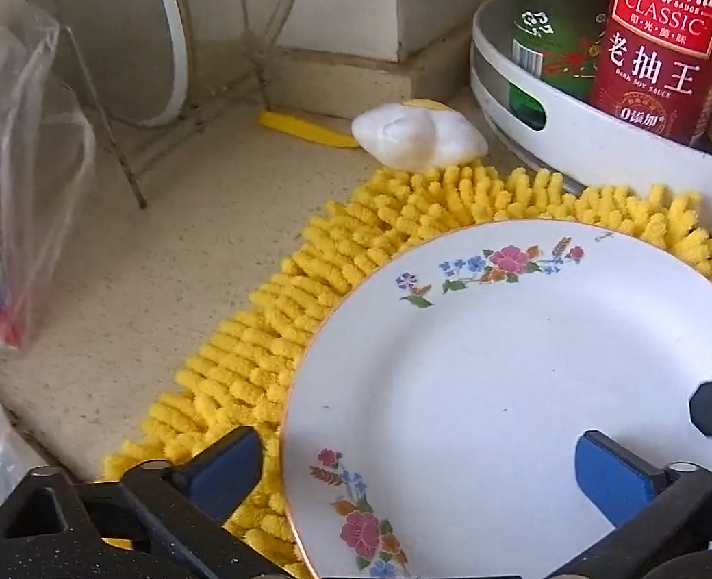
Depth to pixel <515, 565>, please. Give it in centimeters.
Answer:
12.4 centimetres
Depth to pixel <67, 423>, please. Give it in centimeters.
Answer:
19.8 centimetres
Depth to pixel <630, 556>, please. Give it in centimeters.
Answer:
6.0 centimetres
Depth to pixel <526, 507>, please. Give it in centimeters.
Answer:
13.4 centimetres
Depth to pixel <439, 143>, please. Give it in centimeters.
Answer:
23.6 centimetres
